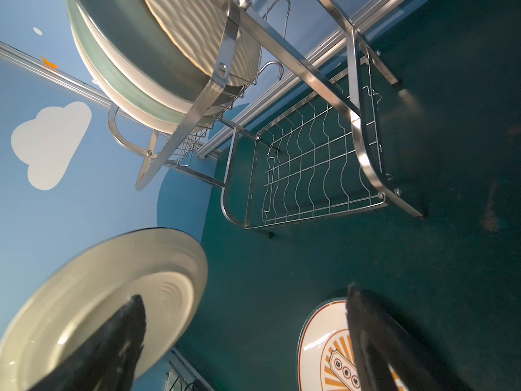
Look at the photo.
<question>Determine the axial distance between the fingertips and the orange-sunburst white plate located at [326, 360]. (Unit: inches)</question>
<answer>5.1 in</answer>
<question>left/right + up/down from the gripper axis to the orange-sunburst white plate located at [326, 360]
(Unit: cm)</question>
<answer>13.5 cm to the right, 29.6 cm down</answer>
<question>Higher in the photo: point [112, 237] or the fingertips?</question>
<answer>point [112, 237]</answer>
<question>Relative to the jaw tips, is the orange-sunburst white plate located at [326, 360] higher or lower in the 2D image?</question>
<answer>lower</answer>
